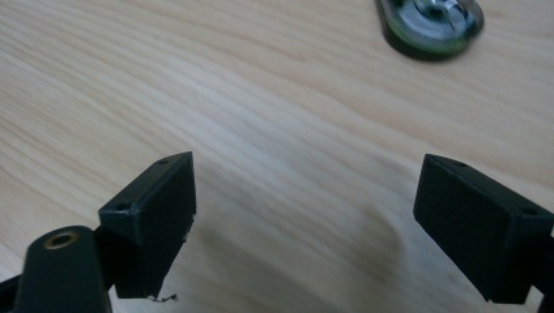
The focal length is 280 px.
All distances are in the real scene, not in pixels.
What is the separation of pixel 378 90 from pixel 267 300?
108 millimetres

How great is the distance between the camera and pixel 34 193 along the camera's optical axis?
113 mm

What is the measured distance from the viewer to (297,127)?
0.427 feet

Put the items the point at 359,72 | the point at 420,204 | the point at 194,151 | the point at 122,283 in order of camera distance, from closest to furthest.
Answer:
the point at 122,283 → the point at 420,204 → the point at 194,151 → the point at 359,72

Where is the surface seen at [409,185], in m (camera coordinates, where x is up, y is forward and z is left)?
(-0.012, 0.118, -0.056)

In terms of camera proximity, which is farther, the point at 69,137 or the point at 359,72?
the point at 359,72

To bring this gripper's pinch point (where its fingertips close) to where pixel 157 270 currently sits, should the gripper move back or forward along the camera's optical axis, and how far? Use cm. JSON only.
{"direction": "back", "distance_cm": 4.2}

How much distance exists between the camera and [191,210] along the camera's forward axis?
0.348 feet

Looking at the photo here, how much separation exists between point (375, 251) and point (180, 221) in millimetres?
71

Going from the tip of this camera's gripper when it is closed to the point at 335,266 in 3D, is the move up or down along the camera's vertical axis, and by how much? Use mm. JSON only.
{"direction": "down", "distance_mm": 32}

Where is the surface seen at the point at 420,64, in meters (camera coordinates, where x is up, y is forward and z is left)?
(0.049, 0.150, -0.077)

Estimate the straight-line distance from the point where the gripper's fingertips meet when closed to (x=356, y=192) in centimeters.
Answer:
2.5

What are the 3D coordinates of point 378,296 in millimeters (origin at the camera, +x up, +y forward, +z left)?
(-49, 99, -36)

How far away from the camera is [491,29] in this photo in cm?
16.5

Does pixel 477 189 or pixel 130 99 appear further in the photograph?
pixel 130 99

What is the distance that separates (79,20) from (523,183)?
0.239 meters

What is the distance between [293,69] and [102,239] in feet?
0.379

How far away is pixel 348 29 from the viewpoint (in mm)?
161

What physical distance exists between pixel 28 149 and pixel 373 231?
149mm

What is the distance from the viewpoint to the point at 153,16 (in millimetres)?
163

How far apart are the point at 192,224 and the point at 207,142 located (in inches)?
1.44

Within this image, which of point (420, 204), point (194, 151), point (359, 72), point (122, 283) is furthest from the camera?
point (359, 72)

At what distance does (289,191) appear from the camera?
116mm

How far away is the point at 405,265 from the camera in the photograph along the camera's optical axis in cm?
10.4

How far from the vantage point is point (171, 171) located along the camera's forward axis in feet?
0.258

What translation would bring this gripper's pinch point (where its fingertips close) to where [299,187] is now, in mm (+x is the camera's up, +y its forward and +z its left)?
(-4, 5, -1)

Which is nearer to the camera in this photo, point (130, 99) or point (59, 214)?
point (59, 214)
